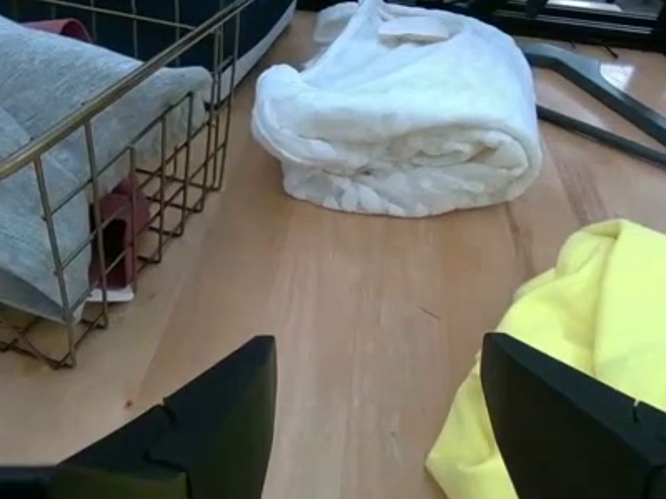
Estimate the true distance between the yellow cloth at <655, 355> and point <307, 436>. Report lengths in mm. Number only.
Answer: 141
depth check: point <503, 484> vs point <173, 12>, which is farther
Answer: point <173, 12>
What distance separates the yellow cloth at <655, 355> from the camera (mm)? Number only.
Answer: 205
